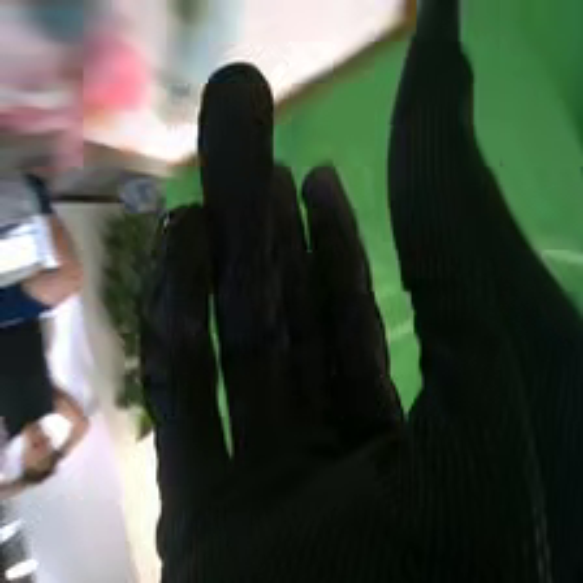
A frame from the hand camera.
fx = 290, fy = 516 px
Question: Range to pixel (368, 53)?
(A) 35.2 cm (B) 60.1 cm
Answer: A

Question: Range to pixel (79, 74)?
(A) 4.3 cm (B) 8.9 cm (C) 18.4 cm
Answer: C

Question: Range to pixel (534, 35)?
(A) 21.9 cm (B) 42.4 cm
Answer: B

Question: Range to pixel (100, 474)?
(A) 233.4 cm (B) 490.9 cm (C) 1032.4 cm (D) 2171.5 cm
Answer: A

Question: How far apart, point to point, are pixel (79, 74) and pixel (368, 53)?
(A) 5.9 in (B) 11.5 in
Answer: B

